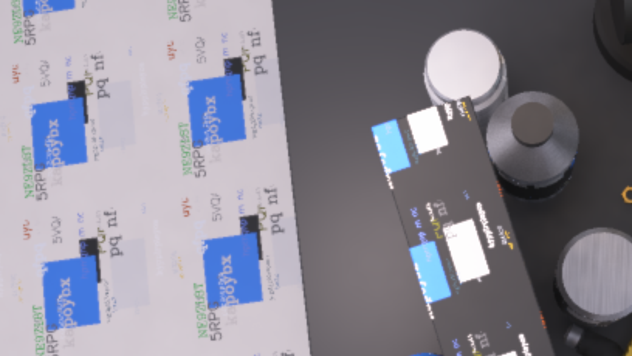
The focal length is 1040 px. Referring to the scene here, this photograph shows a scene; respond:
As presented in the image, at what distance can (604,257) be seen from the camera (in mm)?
704

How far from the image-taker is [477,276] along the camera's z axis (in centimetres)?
55.0

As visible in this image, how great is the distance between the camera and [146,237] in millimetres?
1561

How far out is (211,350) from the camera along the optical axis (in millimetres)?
1511

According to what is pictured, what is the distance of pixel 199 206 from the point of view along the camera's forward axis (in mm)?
1553

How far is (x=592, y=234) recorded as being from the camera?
709mm
